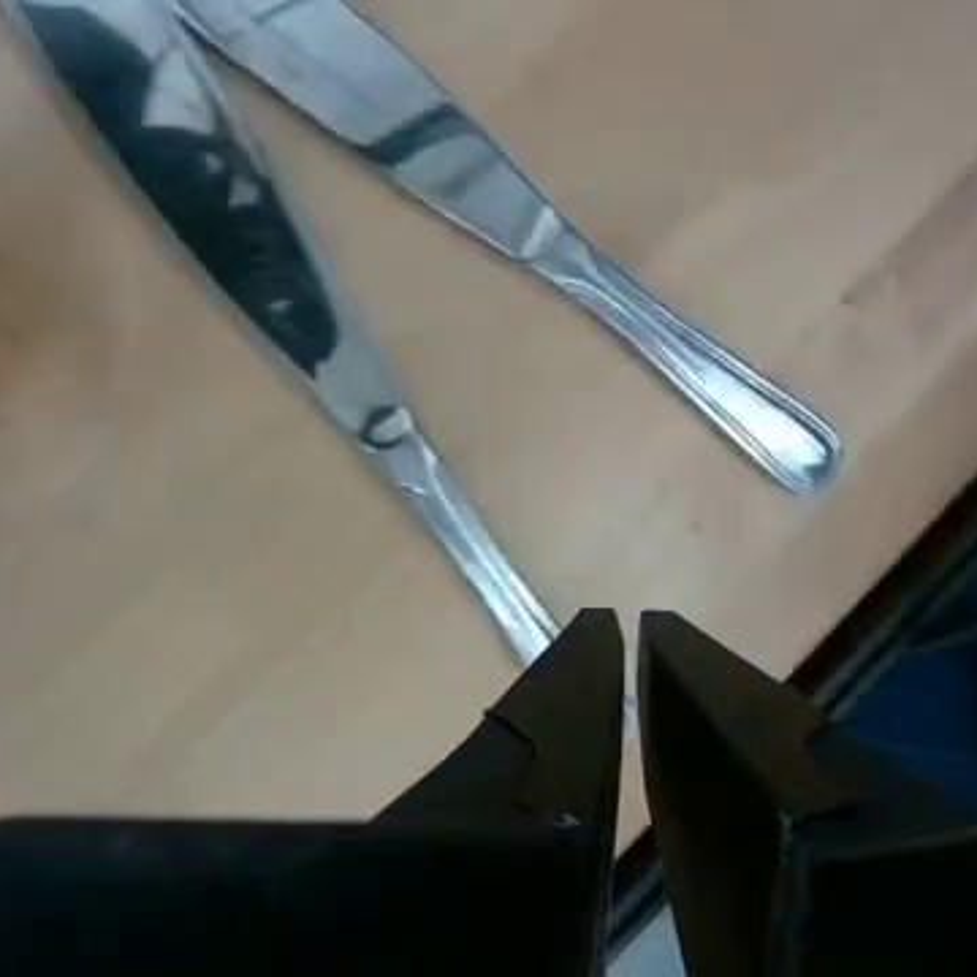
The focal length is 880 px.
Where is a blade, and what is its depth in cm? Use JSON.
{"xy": [446, 177], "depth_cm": 16.8}
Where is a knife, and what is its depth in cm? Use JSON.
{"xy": [120, 55], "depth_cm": 13.8}
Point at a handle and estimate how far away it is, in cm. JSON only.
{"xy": [766, 422], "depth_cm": 22.8}
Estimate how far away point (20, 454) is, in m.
0.15
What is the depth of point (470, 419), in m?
0.19
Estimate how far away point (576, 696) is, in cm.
7.9
